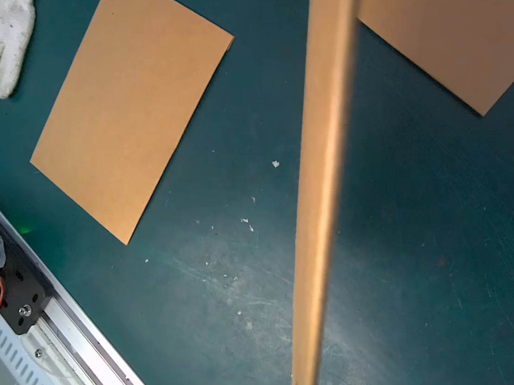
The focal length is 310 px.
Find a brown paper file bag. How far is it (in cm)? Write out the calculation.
Location: (152, 50)
Opposite edges: (73, 199), (175, 2)
Apparent span = sqrt((175 - 73)**2 + (199 - 2)**2) = 222 px
Real span ~ 23.6 cm
Depth = focal length * real span / apparent span = 310 * 23.6 / 222 = 33.0 cm
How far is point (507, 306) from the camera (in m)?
0.249
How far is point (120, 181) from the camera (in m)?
0.348
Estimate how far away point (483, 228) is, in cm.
25.4
